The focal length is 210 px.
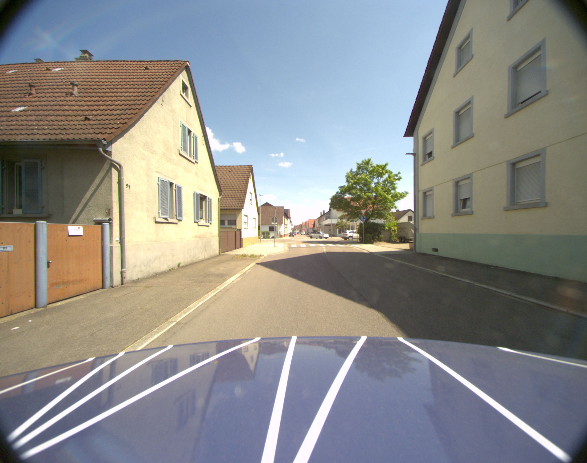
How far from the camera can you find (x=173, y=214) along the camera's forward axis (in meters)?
8.40

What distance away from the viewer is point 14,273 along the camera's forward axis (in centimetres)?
377

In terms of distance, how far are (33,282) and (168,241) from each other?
4126 millimetres

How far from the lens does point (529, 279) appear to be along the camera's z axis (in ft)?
21.2

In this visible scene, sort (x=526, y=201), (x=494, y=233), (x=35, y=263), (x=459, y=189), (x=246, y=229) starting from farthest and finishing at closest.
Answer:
(x=246, y=229)
(x=459, y=189)
(x=494, y=233)
(x=526, y=201)
(x=35, y=263)

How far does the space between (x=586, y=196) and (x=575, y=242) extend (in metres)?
1.22

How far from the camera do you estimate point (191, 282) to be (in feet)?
22.7

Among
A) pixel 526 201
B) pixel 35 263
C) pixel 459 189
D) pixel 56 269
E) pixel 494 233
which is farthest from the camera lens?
pixel 459 189

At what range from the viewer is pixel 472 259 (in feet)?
29.5

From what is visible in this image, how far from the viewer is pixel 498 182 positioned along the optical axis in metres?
7.75

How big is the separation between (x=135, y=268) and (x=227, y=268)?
139 inches

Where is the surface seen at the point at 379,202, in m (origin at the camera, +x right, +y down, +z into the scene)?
(9.57, -3.54, 23.28)

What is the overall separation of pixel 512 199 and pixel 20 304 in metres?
13.5

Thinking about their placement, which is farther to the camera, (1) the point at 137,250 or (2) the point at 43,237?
(1) the point at 137,250

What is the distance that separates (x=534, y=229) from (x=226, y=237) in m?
15.1

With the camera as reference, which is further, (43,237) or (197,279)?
(197,279)

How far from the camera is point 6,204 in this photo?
220 inches

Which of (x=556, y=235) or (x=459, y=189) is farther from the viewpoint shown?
(x=459, y=189)

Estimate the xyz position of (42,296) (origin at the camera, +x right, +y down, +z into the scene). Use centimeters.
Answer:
(-506, 125, 413)

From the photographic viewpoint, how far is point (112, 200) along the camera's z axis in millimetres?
5609

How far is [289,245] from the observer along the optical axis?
23.7 metres

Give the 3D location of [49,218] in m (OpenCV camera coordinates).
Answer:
(-6.56, -0.41, 5.51)

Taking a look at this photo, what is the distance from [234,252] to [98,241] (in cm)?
1084
